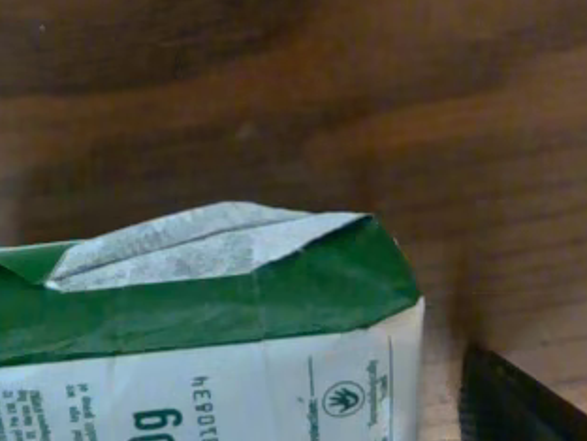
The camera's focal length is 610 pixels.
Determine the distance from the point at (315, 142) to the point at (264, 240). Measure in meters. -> Approx. 0.020m
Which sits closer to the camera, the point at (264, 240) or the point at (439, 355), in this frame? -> The point at (264, 240)
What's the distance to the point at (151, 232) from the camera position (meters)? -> Approx. 0.069m
